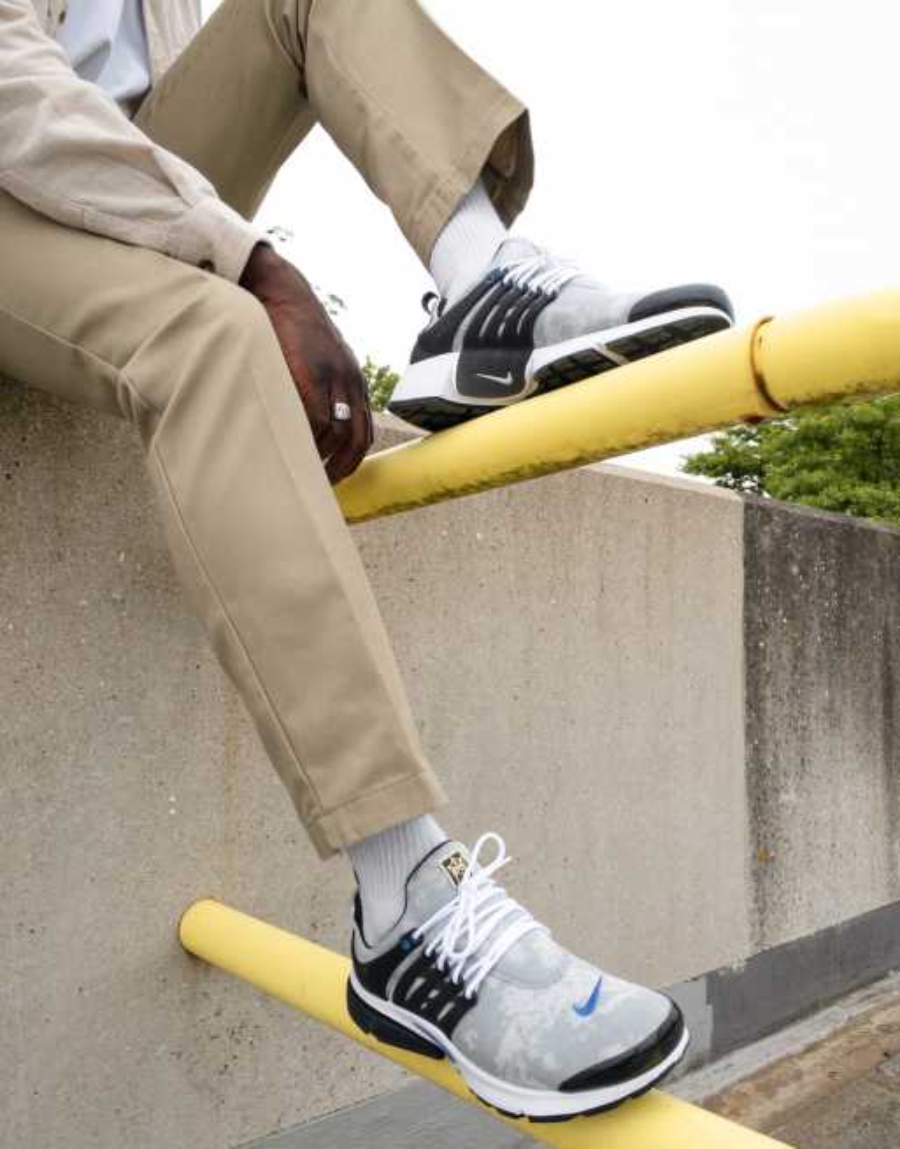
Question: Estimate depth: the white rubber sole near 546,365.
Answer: Approximately 141.7 cm.

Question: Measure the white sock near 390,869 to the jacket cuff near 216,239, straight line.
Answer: Approximately 54.5 cm.

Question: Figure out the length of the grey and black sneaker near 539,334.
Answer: Approximately 29.2 cm.

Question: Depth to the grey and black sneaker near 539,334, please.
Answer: Approximately 144.3 cm.

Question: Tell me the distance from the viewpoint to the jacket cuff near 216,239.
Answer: Approximately 141.4 cm.

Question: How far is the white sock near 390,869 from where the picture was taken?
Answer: Approximately 129.2 cm.

